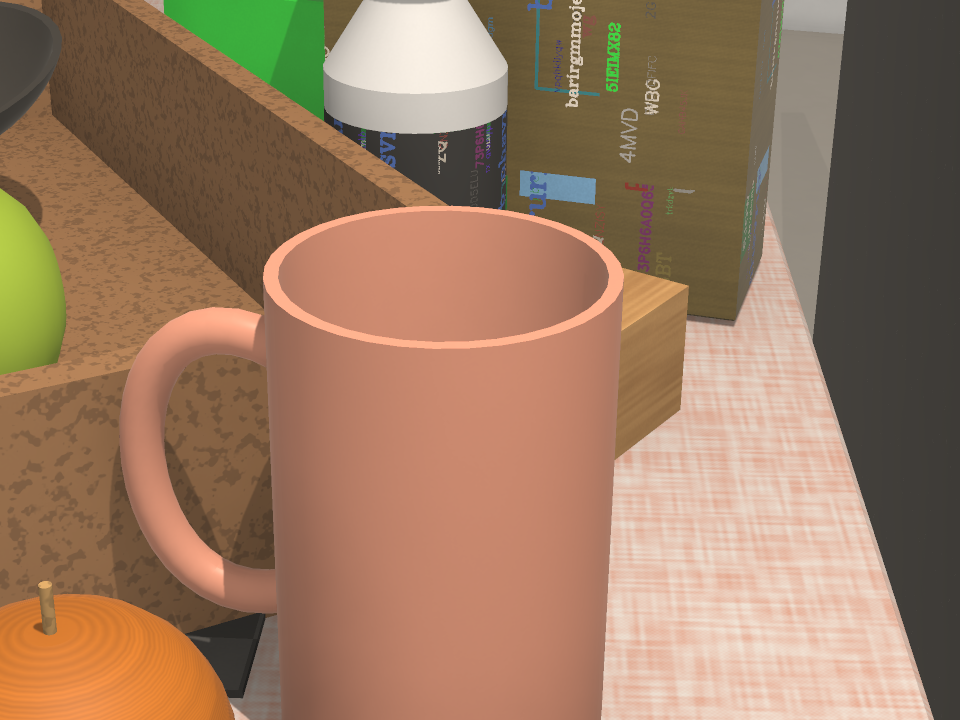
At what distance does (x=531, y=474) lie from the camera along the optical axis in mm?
354

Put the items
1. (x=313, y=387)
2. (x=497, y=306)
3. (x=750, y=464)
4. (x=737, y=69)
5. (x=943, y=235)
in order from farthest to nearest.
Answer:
(x=943, y=235), (x=737, y=69), (x=750, y=464), (x=497, y=306), (x=313, y=387)

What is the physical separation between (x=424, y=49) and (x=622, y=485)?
14.2 centimetres

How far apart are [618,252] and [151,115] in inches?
7.27

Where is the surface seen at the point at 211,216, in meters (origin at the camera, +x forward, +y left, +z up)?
(0.632, 0.093, 0.050)

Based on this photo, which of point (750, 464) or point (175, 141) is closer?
point (750, 464)

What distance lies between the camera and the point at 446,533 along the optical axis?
0.355m

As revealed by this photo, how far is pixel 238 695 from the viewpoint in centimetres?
42.0

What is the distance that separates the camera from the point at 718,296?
60.1cm

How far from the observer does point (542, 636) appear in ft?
1.225

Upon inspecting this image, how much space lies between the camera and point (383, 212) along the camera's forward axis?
0.399 meters

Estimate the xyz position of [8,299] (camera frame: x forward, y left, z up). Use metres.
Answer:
(0.488, 0.126, 0.016)

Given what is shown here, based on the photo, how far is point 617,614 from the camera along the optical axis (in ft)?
1.485

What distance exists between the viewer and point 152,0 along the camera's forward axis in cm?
96.3

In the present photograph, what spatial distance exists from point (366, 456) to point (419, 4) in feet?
0.745

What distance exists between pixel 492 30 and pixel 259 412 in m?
0.206

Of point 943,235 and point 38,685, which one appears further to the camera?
point 943,235

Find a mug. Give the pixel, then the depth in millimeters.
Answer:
[416,463], 348 millimeters
